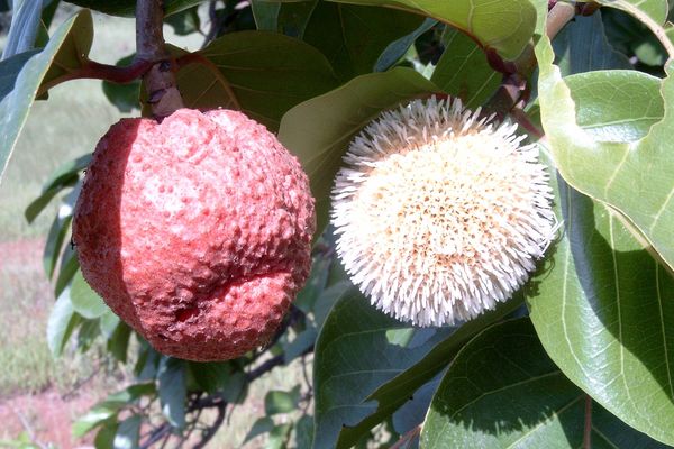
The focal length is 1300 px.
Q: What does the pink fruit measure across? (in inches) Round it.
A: 2 inches
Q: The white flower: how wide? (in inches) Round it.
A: 2 inches
